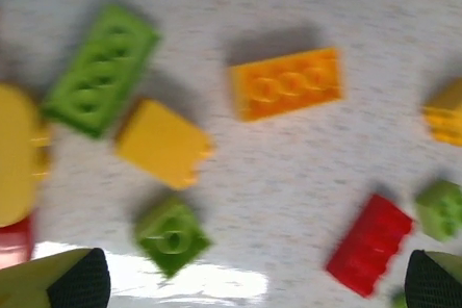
Q: If the arm must grab whichever item is horizontally nearer the left edge of the image, which does it take, the green square brick at (442, 206) or the small green brick at (88, 96)?
A: The small green brick
Q: If a person described the small green brick at (88, 96) as being to the left of the green square brick at (442, 206) here, did they make an error?
A: No
